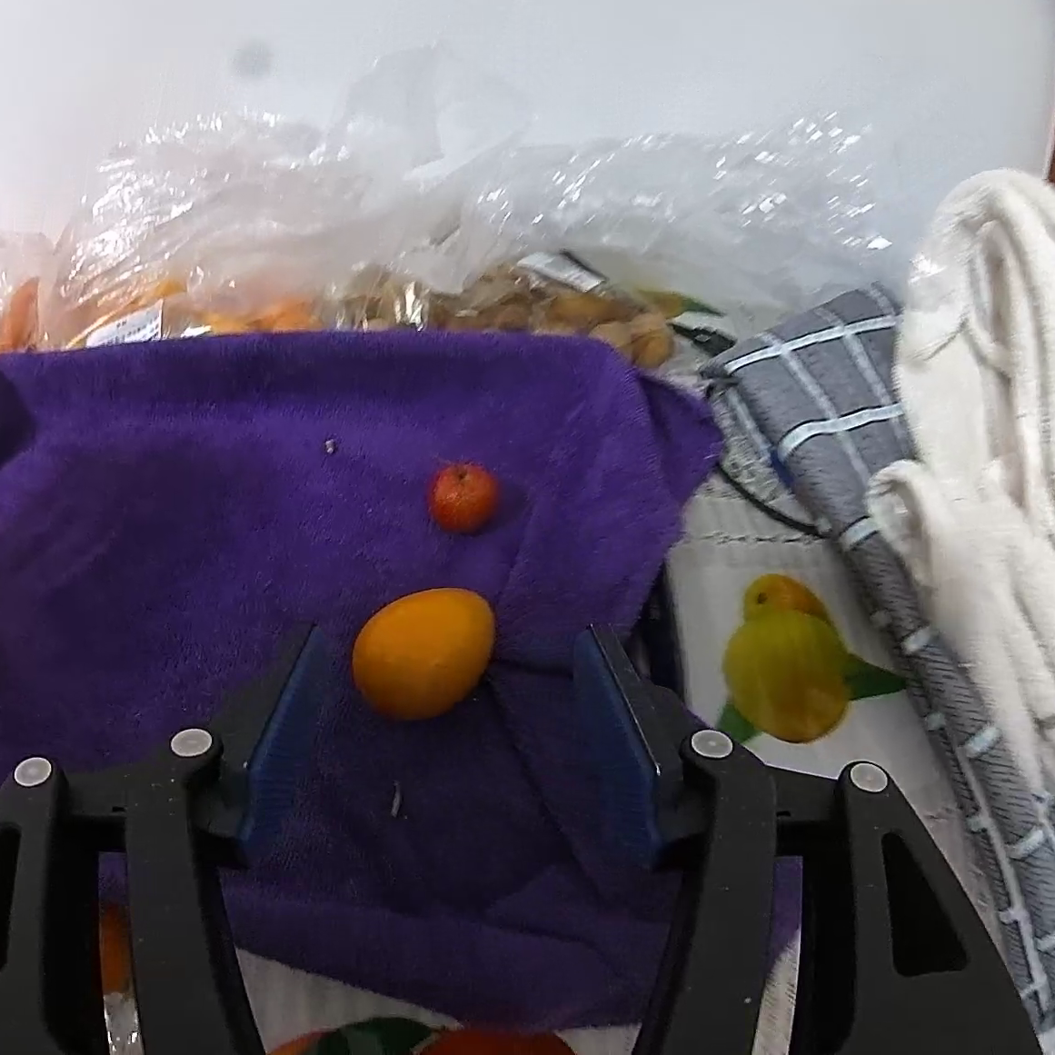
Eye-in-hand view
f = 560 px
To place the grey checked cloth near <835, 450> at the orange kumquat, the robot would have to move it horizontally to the left in the image.
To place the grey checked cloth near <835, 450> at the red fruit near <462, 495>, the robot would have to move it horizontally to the left in the image.
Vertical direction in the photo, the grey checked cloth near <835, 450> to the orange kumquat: down.
